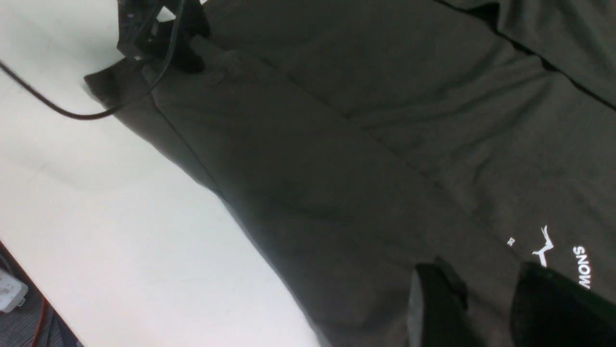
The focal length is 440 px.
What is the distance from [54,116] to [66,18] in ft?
0.492

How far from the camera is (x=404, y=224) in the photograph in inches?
15.87

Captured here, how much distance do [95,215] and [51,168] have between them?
7.6 cm

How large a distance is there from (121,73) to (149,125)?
0.266 ft

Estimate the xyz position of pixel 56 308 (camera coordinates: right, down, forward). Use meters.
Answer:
(-0.224, 0.109, 0.377)

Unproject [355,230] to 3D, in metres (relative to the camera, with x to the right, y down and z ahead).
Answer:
(0.036, 0.044, 0.400)

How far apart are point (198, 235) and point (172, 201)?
46mm

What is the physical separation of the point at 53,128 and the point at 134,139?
0.089m

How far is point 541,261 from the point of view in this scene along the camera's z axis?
1.274 ft

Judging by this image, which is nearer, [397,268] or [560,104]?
[397,268]

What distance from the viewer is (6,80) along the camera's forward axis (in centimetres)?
49.5

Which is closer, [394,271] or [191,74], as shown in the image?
[394,271]

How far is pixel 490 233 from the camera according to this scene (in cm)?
39.9

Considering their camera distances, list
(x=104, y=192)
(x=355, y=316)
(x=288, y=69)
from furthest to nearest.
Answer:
(x=288, y=69) > (x=104, y=192) > (x=355, y=316)

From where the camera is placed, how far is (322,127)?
45.5 cm

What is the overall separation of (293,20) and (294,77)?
0.086m

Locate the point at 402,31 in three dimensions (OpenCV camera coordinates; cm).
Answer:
(10.2, -17.9, 52.1)

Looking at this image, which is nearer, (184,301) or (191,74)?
(184,301)

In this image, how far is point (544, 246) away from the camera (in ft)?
1.297

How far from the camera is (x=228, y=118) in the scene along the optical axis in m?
0.461

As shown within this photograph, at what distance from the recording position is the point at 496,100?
0.470m

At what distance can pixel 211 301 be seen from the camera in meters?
0.377

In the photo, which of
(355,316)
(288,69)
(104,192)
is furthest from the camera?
(288,69)
